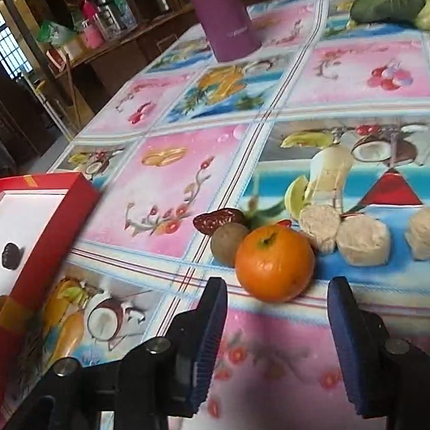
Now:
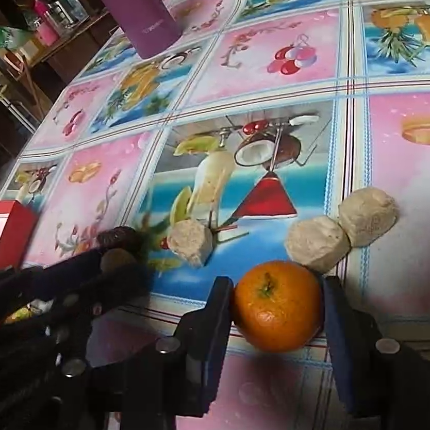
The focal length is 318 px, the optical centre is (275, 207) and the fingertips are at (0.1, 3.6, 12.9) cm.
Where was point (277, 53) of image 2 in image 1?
[373, 71]
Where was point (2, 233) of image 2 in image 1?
[58, 208]
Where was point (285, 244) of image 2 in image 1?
[410, 229]
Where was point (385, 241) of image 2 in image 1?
out of view
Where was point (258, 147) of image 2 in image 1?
[375, 147]
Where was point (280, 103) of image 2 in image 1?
[388, 112]
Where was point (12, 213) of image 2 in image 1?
[72, 189]
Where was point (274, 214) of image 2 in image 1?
[401, 204]
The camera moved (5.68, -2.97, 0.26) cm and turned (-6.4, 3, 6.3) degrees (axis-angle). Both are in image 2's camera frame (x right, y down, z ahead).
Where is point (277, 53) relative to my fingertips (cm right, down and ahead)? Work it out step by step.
In image 1: (373, 71)
Lens distortion: too large to triangulate
Depth by eye ~ 24.0 cm
Right of the camera ~ 0.2 cm
Down from the camera ~ -12.6 cm
From the fingertips = (right, down, depth) - fingertips = (0.2, -12.6, 24.0) - (0.1, 3.6, 12.9) = (0.1, -16.2, 11.1) cm
Between the fingers? no
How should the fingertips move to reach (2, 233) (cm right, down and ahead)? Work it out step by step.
In image 1: (58, 208)
Lens distortion: too large to triangulate
Depth by eye ~ 20.5 cm
Right of the camera ~ -24.3 cm
Down from the camera ~ 2.3 cm
From the fingertips = (right, down, depth) - fingertips = (-24.3, 2.3, 20.5) - (0.1, 3.6, 12.9) = (-24.4, -1.3, 7.6) cm
Between the fingers? no
